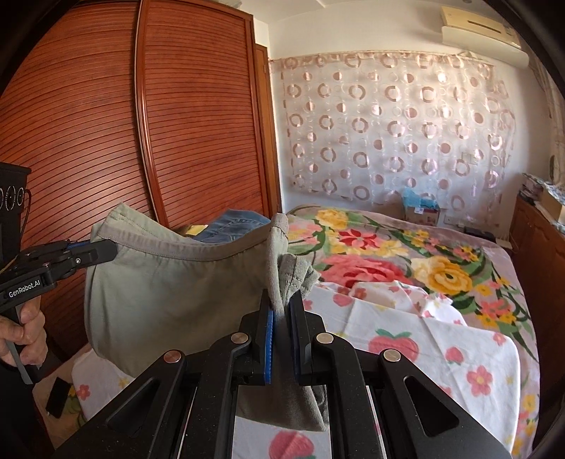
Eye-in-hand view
please estimate depth for the spot at pixel (174, 151)
A: 30.8 inches
B: 48.1 inches
A
How far back from the lens is the spot at pixel (245, 138)?
A: 27.3 inches
B: 43.5 inches
B
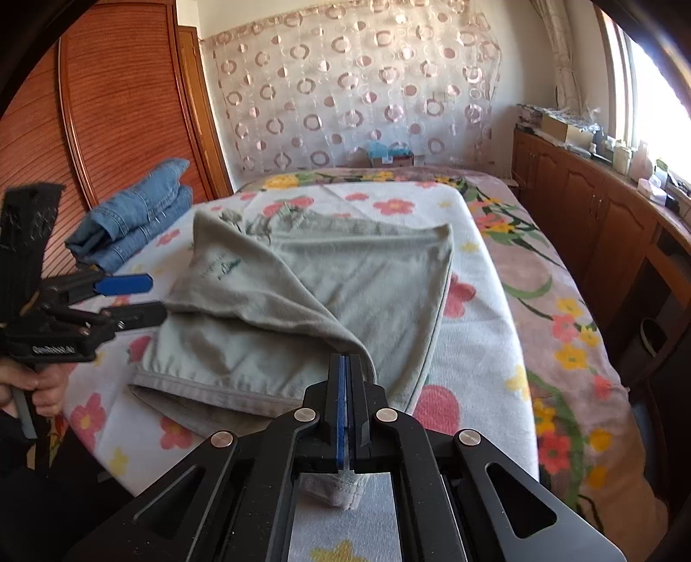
please estimate depth for the spot at pixel (255, 156)
A: 84.3 inches
B: 166.8 inches
A
How far back from the lens is the spot at pixel (546, 432)?
A: 9.4 inches
B: 4.5 inches
C: 6.5 inches
D: 13.5 inches
D
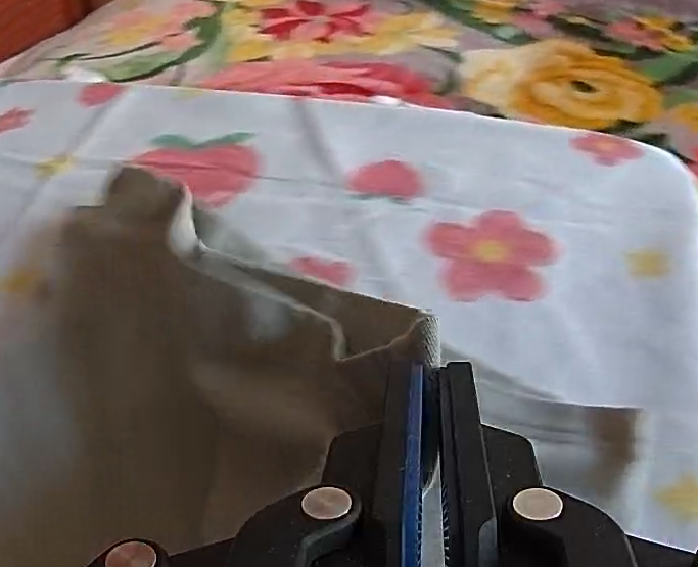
please estimate depth for the spot at pixel (384, 208)
A: 21.2 inches
B: 13.0 inches
B
How far back from the lens is the spot at pixel (515, 206)?
A: 20.6 inches
B: 12.8 inches
C: 7.9 inches
B
